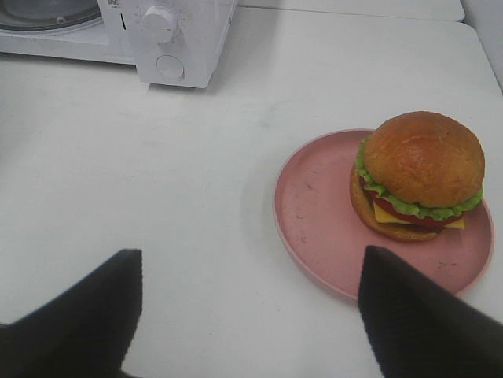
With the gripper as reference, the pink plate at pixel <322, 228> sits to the right.
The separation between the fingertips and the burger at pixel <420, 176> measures 264 mm.
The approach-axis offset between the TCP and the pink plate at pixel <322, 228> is 253 mm.
